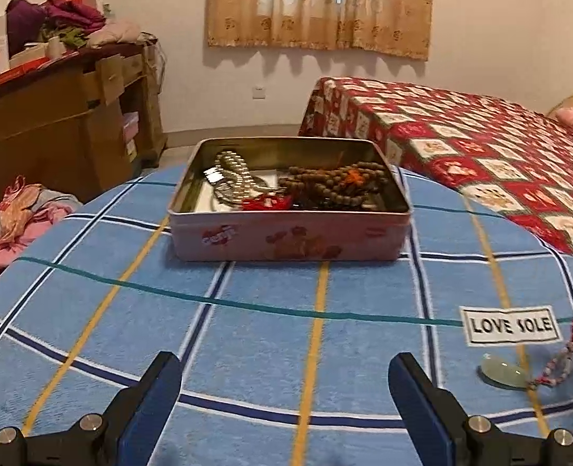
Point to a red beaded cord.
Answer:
(562, 360)

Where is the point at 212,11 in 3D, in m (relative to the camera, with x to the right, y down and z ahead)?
(-0.441, -1.375, 1.620)

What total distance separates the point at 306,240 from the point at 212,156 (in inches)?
6.83

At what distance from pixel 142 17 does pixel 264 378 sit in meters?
2.218

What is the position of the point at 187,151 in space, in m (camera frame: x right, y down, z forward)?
(-0.657, -0.559, 2.058)

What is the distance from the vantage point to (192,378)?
0.172 metres

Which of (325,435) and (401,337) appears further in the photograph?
(401,337)

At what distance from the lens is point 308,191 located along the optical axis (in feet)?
0.979

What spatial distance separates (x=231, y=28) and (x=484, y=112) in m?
1.503

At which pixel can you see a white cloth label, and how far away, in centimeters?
(511, 326), 20.2 centimeters

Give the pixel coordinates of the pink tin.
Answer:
[288, 234]

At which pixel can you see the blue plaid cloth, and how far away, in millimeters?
(228, 339), 198 millimeters

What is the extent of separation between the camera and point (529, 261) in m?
0.247

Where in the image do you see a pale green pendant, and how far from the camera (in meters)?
(503, 371), 0.169 meters

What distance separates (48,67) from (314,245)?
108.5 centimetres

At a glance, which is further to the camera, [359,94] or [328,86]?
[328,86]

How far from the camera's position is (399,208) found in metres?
0.272

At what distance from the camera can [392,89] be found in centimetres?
108.4

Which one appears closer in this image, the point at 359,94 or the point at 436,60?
the point at 359,94

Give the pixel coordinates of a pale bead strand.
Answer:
(230, 171)

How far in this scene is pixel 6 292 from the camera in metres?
0.205

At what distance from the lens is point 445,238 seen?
0.289 metres

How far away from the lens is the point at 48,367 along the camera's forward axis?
6.29 inches
